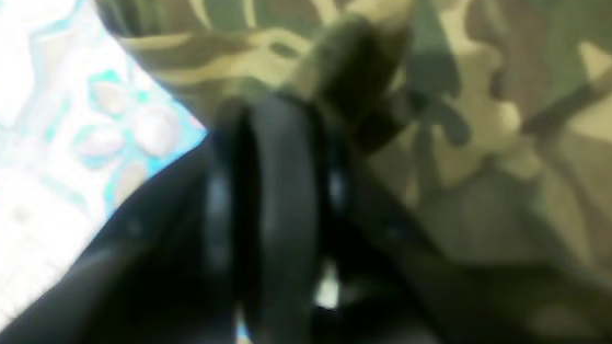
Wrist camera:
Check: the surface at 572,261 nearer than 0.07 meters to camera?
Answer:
no
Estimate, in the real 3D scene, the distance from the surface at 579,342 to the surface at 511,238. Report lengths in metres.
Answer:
0.035 meters
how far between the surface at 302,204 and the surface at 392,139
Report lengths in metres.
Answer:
0.094 meters
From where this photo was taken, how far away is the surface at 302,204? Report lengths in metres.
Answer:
0.092 meters
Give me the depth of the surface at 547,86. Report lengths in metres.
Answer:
0.174 meters
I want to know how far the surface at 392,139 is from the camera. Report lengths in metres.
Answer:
0.181 meters
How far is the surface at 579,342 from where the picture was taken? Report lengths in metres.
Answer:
0.172 meters
